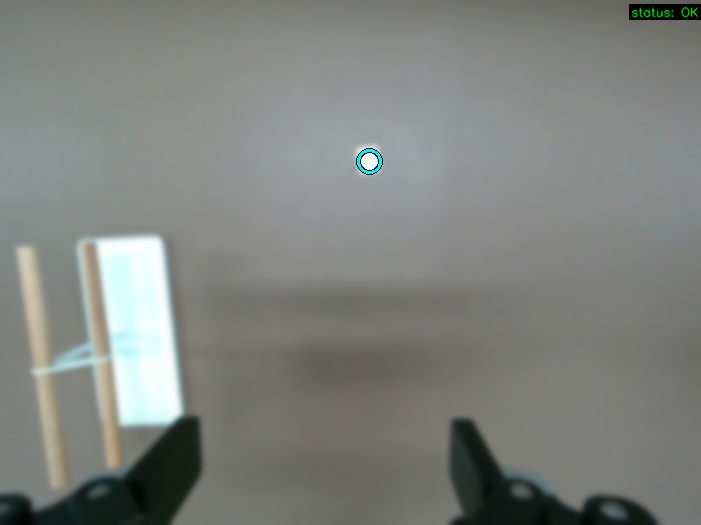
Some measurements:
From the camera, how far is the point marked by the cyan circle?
Maybe 20 inches.

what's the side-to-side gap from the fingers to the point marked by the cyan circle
Estimate: 1 inch to the right.

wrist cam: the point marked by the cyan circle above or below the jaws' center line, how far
I'd say 6 inches up.

